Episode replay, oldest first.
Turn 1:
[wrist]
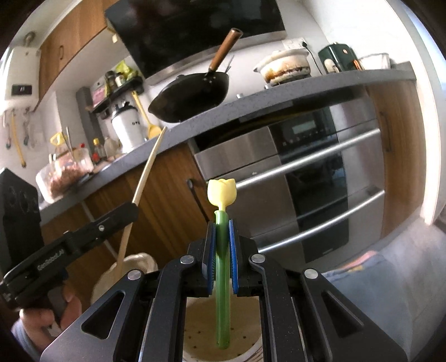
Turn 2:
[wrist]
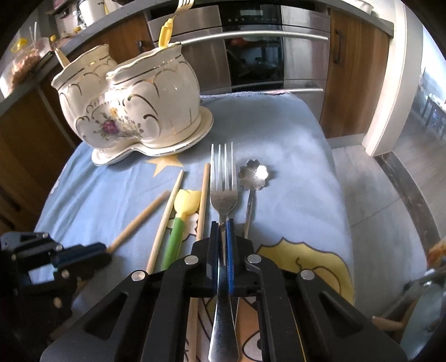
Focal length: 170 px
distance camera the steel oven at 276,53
~413 millimeters.
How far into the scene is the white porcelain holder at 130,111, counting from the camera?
~127 millimeters.
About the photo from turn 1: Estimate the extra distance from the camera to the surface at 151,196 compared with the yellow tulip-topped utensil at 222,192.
~327 millimeters.
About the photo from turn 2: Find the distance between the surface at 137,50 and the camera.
~336 millimeters.
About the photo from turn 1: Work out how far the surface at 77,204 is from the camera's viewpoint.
~460 millimeters.
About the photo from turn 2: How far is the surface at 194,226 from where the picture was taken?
~137 millimeters.
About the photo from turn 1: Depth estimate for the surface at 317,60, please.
~744 millimeters.
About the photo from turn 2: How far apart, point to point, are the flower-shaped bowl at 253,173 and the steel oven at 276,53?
~506 millimeters.
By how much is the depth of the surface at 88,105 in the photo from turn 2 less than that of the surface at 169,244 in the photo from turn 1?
394 millimeters.
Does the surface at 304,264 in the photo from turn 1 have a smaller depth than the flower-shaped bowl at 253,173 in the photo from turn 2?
No.
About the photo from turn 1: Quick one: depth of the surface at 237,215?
~473 millimeters.
